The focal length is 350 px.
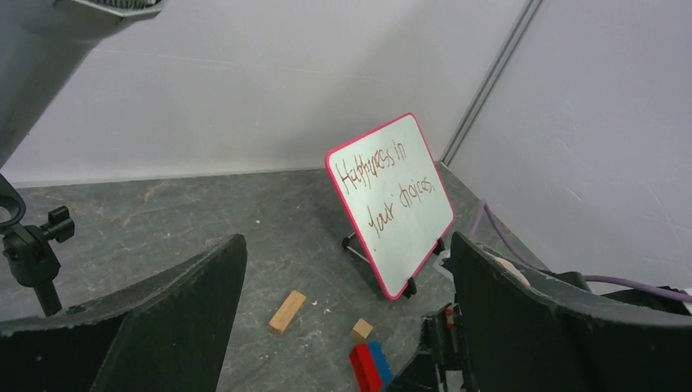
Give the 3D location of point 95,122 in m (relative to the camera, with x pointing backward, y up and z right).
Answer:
(-0.604, 0.130, -0.442)

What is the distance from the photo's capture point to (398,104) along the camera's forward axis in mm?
907

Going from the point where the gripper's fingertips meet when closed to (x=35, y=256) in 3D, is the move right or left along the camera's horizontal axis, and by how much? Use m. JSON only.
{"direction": "left", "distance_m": 0.190}

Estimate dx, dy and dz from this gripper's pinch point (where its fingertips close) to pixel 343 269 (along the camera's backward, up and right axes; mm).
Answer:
(-510, -117, -12)

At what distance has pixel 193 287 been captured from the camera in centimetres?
10.0

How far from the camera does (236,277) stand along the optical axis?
13.6cm

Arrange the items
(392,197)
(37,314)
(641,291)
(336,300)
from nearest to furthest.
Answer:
1. (641,291)
2. (37,314)
3. (336,300)
4. (392,197)

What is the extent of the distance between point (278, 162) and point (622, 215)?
77.2cm

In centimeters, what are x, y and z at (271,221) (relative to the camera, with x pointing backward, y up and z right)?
(-69.8, -4.9, -15.9)

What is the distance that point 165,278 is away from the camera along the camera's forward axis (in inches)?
3.85

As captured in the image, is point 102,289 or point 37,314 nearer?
point 37,314

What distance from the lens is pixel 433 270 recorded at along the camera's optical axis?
72.9 centimetres

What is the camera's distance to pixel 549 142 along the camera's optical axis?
34.12 inches

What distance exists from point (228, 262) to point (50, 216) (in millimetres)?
172

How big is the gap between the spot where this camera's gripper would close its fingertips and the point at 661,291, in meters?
0.349

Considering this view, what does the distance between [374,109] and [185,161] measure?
0.454m

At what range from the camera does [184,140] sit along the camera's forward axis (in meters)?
0.701

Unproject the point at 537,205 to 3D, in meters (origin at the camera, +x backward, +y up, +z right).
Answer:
(-0.907, -0.021, 0.480)

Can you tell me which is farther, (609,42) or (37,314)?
(609,42)

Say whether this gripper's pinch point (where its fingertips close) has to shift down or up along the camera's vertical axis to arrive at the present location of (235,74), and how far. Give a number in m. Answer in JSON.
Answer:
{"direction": "up", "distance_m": 0.249}

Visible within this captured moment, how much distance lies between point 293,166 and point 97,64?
0.434 m

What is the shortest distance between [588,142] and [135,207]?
0.949 meters

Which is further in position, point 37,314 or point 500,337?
point 37,314

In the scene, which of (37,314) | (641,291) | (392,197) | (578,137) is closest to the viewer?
(641,291)

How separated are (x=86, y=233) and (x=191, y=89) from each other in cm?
30.0

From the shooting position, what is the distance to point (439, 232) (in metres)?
0.776

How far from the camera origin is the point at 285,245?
2.171ft
